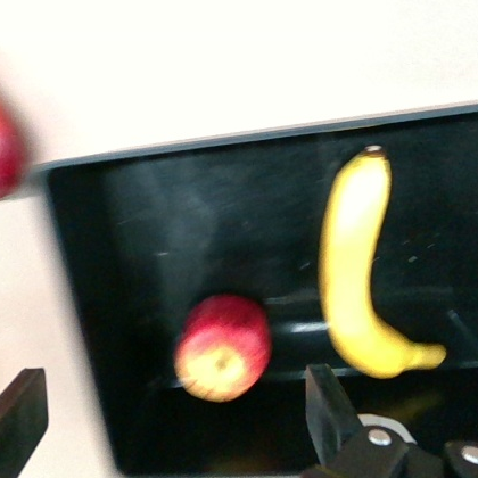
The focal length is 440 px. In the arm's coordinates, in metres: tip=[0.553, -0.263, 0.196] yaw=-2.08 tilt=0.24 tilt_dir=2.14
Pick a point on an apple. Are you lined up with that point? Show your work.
Apple: at (222, 355)
Where the gripper would land: (223, 211)
Error right in the image ~ 0.003 m
Error up in the image ~ -0.093 m
Image right, in the arm's axes = (cos(yaw), sin(yaw)) = (cos(-2.08), sin(-2.08)) = (-0.487, -0.873)
Image up, in the arm's axes = (-sin(yaw), cos(yaw)) = (0.873, -0.487)
Move = error right * image right + error up * image up = 0.003 * (-0.487, -0.873) + (-0.093) * (0.873, -0.487) = (-0.083, 0.043) m
New position = tip + move = (0.553, -0.263) + (-0.083, 0.043) = (0.470, -0.220) m
Length of the move = sqrt((-0.083)**2 + 0.043**2) = 0.093 m
Lined up (within 0.02 m)? 0.093 >= 0.02, so no
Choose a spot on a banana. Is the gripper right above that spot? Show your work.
Banana: at (369, 344)
Where the gripper would land: (223, 211)
Error right in the image ~ 0.117 m
Error up in the image ~ -0.099 m
Image right, in the arm's axes = (cos(yaw), sin(yaw)) = (cos(-2.08), sin(-2.08)) = (-0.487, -0.873)
Image up, in the arm's axes = (-sin(yaw), cos(yaw)) = (0.873, -0.487)
Move = error right * image right + error up * image up = 0.117 * (-0.487, -0.873) + (-0.099) * (0.873, -0.487) = (-0.143, -0.054) m
New position = tip + move = (0.553, -0.263) + (-0.143, -0.054) = (0.410, -0.317) m
Length of the move = sqrt((-0.143)**2 + (-0.054)**2) = 0.153 m
Lined up (within 0.02 m)? 0.153 >= 0.02, so no
